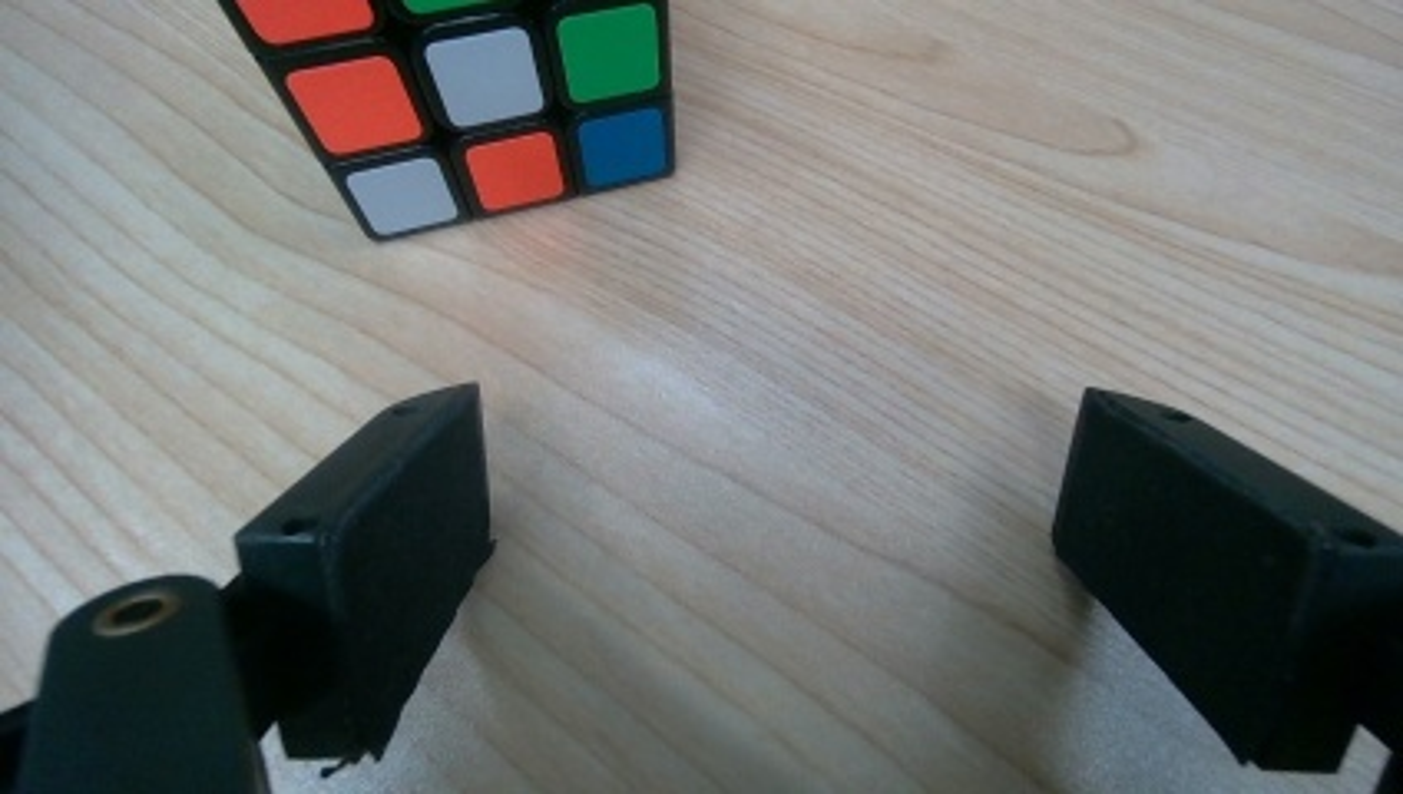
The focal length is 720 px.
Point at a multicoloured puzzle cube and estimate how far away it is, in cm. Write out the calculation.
Pixel: (481, 107)
Edge pixels: (296, 119), (670, 119)
Span in pixels = 670 - 296 = 374 px
Actual span: about 5.5 cm
Distance from the camera = focal length * actual span / span in pixels = 720 * 5.5 / 374 = 10.6 cm
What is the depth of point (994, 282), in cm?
12.1
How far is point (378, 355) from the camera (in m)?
0.12
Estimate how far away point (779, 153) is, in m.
0.14
